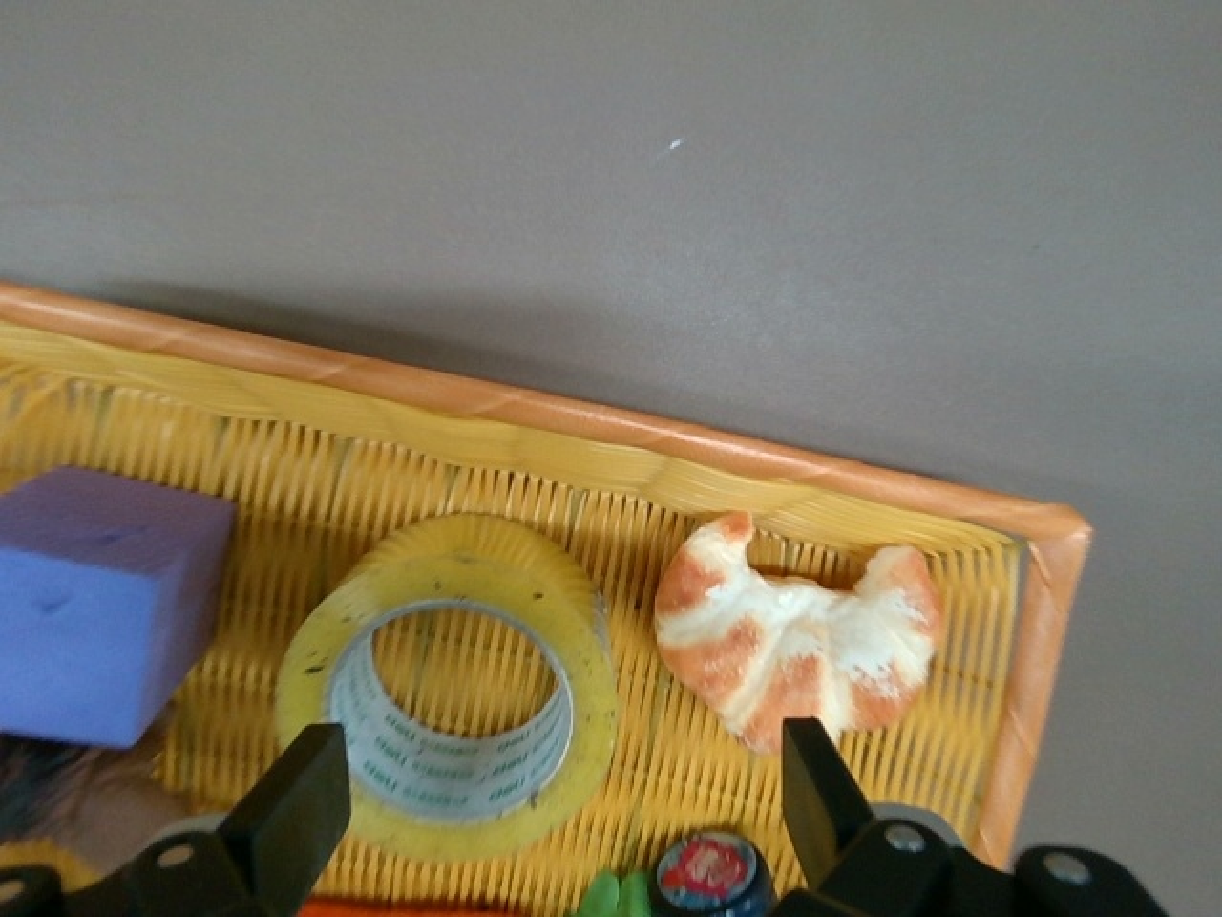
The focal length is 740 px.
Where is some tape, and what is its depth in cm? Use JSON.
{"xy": [453, 684], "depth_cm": 29.5}
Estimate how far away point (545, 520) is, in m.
0.28
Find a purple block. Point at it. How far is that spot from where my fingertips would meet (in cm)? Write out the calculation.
Where the fingertips would meet: pixel (566, 730), depth ≈ 16.4 cm
Purple block: pixel (98, 595), depth ≈ 21.0 cm
Forward = object depth - fingertip depth = 21.0 - 16.4 = 4.6 cm
Right of the fingertips ≈ -13.7 cm
Down from the fingertips ≈ -2.1 cm
Distance = √(forward² + right² + down²) = √(4.6² + (-13.7)² + (-2.1)²) = 14.6 cm
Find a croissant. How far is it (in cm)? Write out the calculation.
Location: (804, 640)
Edges: (655, 613), (929, 669)
Size in the image = √((929 - 655)² + (669 - 613)²) = 280 px
Physical size ≈ 9.4 cm
Distance = focal length · physical size / size in the image = 740 · 9.4 / 280 = 24.8 cm
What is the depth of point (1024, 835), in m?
0.32
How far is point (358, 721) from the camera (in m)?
0.26
